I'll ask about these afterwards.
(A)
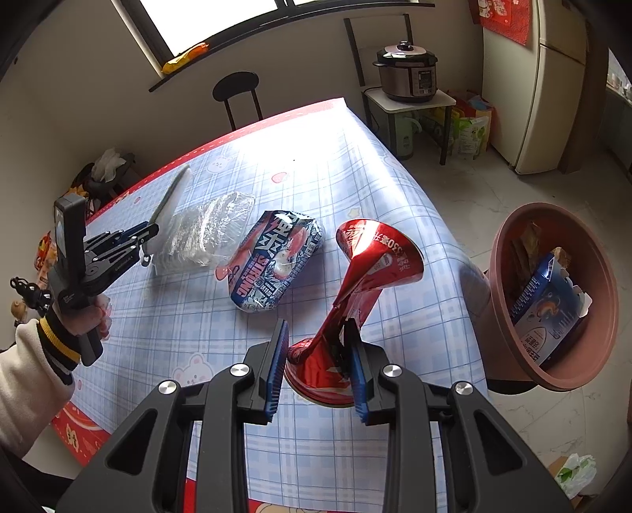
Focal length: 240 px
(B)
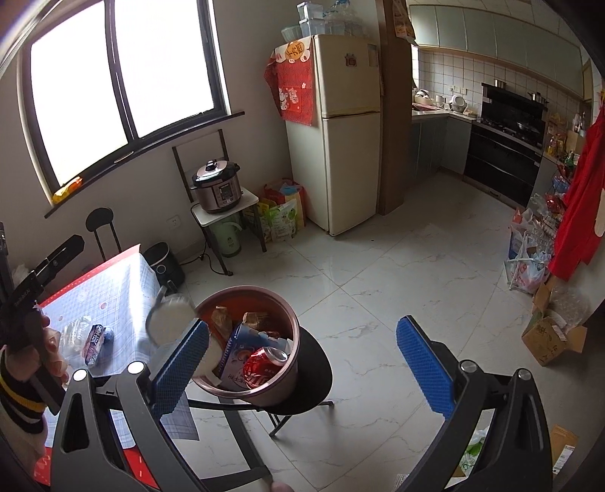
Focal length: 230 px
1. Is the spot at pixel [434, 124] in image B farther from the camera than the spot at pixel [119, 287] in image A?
Yes.
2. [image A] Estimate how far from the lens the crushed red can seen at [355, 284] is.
10.0 cm.
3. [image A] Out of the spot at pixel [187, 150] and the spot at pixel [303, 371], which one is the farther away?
The spot at pixel [187, 150].
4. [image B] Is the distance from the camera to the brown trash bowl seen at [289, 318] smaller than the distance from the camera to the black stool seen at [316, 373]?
Yes.
